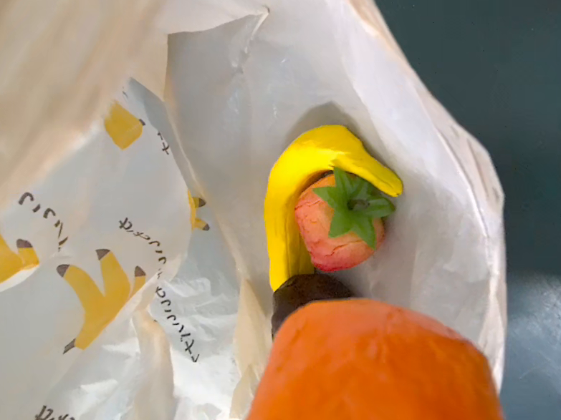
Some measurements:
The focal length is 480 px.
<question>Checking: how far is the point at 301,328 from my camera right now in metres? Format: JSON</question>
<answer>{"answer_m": 0.079}</answer>
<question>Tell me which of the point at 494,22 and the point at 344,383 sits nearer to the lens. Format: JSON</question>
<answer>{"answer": "point at 344,383"}</answer>
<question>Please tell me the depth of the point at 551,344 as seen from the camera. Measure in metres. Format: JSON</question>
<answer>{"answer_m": 0.222}</answer>
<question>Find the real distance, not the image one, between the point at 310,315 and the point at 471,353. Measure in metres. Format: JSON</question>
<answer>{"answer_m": 0.026}</answer>
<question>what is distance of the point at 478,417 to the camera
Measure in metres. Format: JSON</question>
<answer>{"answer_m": 0.068}</answer>
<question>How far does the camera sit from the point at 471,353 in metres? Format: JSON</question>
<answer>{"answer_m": 0.075}</answer>
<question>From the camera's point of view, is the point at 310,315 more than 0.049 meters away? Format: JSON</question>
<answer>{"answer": true}</answer>
